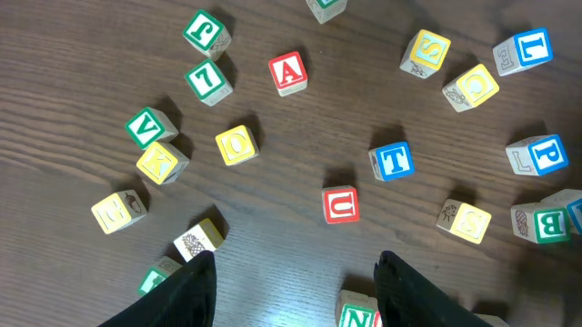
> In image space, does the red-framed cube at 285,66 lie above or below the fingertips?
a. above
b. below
a.
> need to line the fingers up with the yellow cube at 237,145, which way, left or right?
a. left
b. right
a.
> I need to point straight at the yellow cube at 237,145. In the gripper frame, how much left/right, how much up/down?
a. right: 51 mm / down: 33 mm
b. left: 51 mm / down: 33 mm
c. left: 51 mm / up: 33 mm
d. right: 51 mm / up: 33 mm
b.
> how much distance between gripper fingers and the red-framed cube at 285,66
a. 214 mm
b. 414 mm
a.
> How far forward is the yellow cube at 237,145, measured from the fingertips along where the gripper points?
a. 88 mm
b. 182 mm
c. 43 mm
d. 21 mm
b.
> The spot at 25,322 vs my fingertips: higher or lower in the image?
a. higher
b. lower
b.
